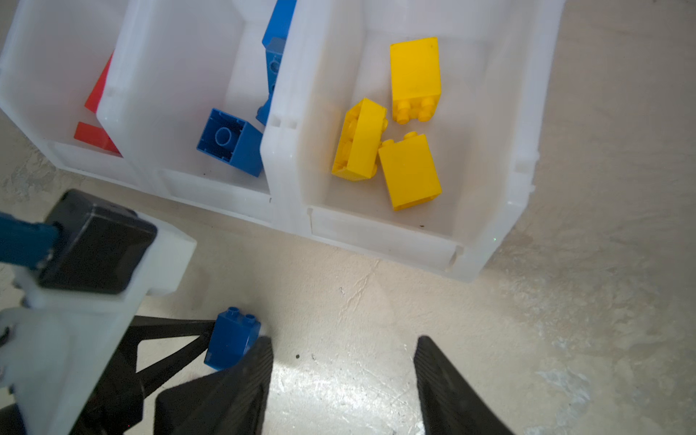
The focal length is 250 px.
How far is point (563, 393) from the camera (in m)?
0.162
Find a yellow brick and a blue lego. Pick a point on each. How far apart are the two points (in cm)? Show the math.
Yellow brick: pixel (407, 162), depth: about 16.3 cm
Blue lego: pixel (230, 139), depth: about 18.3 cm
Gap in the image plane: about 12.8 cm
Depth gap = 18.3 - 16.3 = 2.0 cm
Total distance = sqrt(gap in the image plane^2 + depth gap^2) = sqrt(12.8^2 + 2.0^2) = 13.0 cm
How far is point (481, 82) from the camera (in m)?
0.189
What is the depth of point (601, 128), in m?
0.173
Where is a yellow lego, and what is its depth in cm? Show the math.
Position in the image: (417, 89)
Edges: (391, 82), (440, 79)
Size in pixels = sqrt((440 - 391)^2 + (82 - 79)^2) = 49 px
Physical size: about 3.2 cm
Distance = focal length * physical size / size in pixels = 250 * 3.2 / 49 = 16.3 cm
